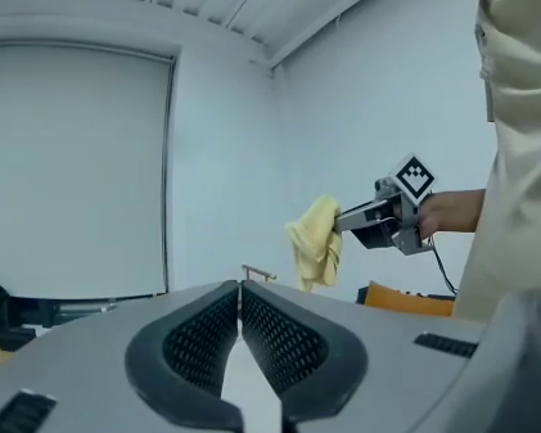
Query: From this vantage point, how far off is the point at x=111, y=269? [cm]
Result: Looks like 104.6 centimetres.
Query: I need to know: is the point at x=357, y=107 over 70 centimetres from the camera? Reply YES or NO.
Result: YES.
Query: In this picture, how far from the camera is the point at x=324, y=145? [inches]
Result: Roughly 60.6 inches from the viewpoint.
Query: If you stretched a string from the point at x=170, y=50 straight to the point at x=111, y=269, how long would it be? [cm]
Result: ~185.9 centimetres
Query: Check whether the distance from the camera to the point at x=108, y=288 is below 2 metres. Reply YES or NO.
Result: YES.
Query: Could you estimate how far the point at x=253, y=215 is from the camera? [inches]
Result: 62.5 inches from the camera.
